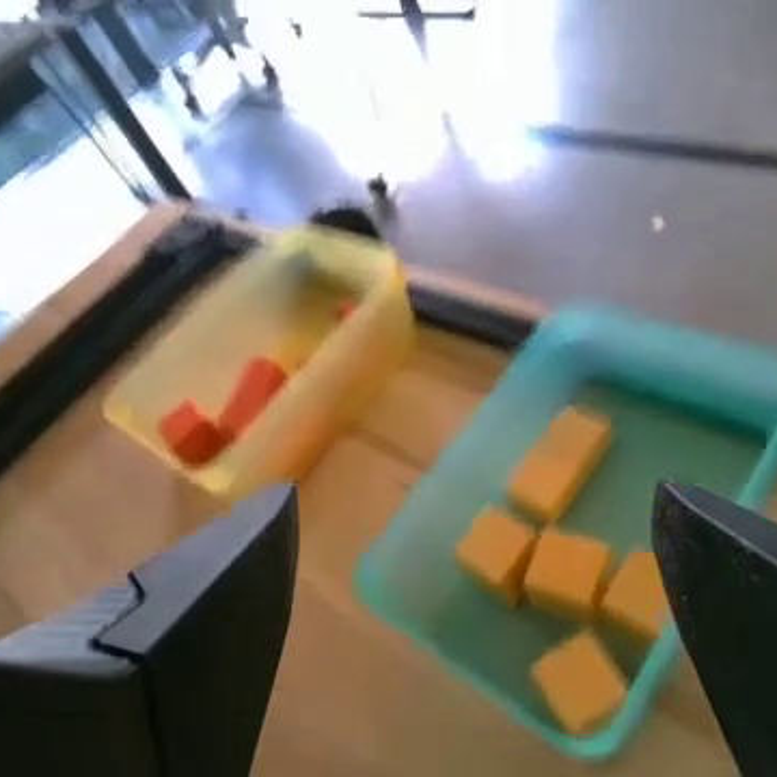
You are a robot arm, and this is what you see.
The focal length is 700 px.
Query: If the picture were gradually cropped from its right side, which of the orange block at (262,376) or the brightly pale block at (560,462) would survive longer?
a: the brightly pale block
b: the orange block
Result: b
Query: If a tool sweeps the orange block at (262,376) leftward in the camera image, does the orange block at (262,376) get closer to the brightly pale block at (560,462)?
a: yes
b: no
Result: b
